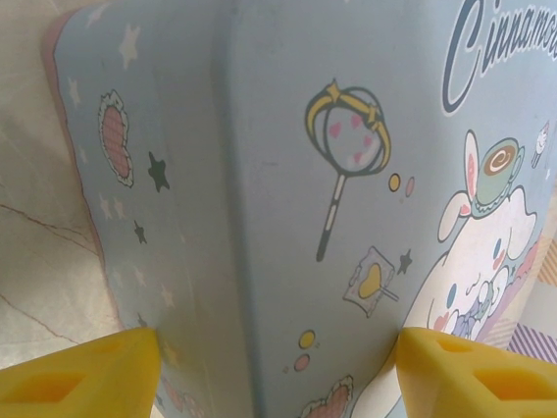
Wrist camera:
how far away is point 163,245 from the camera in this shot around 7.2cm
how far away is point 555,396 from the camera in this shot around 6.3cm
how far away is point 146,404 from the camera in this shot around 8.6cm
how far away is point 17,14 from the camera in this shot around 8.4cm
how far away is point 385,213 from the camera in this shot around 7.3cm
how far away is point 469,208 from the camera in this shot around 9.9cm
